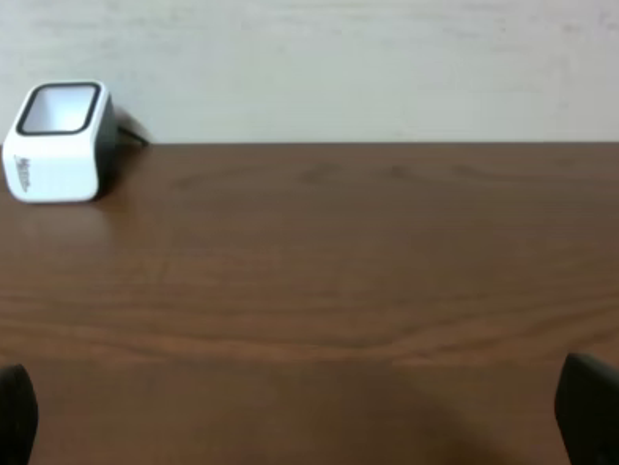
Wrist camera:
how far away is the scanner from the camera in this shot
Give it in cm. Around 46.6cm.
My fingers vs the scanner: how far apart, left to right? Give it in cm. 21.0cm left.
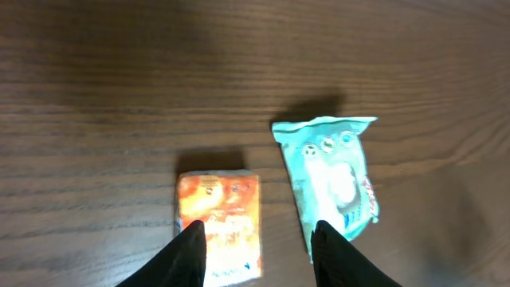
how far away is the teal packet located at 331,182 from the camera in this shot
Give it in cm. Around 19.8cm.
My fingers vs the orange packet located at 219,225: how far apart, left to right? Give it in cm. 2.3cm left.
